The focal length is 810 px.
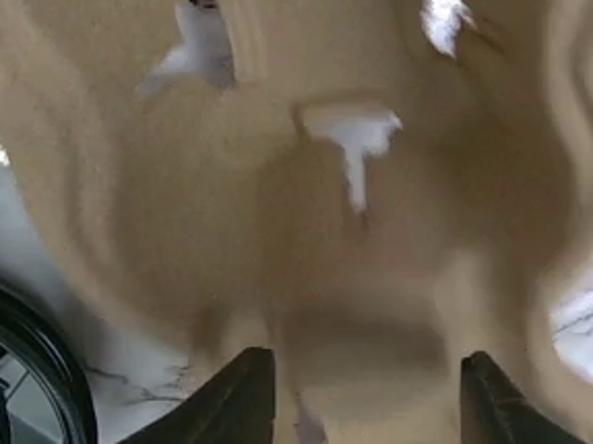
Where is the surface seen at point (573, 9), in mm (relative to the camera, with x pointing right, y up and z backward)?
(42, 32, -119)

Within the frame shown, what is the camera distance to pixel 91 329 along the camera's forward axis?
8.30 inches

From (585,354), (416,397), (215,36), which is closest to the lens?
(416,397)

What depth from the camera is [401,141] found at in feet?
0.559

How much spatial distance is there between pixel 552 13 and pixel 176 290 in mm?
80

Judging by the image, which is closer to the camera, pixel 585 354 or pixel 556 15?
pixel 556 15

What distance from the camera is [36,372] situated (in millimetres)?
183

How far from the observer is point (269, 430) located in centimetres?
12.7

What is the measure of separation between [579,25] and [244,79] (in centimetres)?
7.6

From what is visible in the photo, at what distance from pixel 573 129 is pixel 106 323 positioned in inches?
5.22

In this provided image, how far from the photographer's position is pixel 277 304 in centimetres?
15.1

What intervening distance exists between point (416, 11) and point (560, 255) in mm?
61

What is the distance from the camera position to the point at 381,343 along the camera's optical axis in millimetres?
144

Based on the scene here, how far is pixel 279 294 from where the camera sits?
15.2cm

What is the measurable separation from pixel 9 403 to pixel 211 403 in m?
0.095

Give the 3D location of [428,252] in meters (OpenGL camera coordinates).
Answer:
(0.025, -0.006, -0.148)

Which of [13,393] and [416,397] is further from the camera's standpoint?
[13,393]

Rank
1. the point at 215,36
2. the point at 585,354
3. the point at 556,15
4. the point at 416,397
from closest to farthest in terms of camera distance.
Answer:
1. the point at 556,15
2. the point at 416,397
3. the point at 215,36
4. the point at 585,354

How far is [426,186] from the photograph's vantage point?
0.160m

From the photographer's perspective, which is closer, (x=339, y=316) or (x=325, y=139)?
(x=339, y=316)

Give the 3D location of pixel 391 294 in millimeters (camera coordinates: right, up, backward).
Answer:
(17, -13, -146)

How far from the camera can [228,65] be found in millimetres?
172

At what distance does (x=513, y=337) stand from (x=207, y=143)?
7.1 cm
